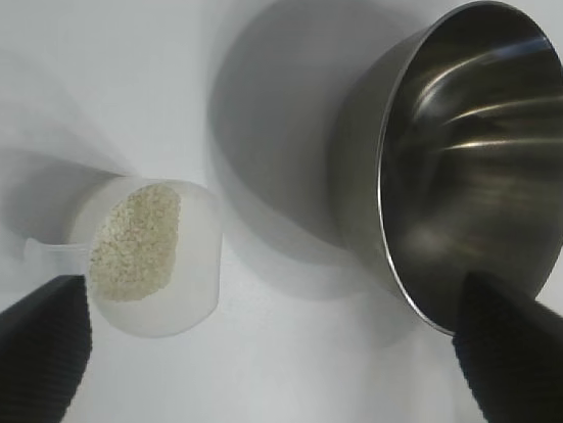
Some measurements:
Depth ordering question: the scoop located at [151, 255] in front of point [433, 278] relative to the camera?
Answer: yes
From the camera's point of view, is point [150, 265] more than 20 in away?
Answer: no
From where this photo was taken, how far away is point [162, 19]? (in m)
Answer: 0.316 m from the camera.
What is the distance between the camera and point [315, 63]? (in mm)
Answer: Roughly 385 mm from the viewpoint.
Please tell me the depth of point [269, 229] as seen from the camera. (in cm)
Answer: About 37.5 cm.
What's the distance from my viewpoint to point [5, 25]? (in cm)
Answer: Approximately 26.8 cm.
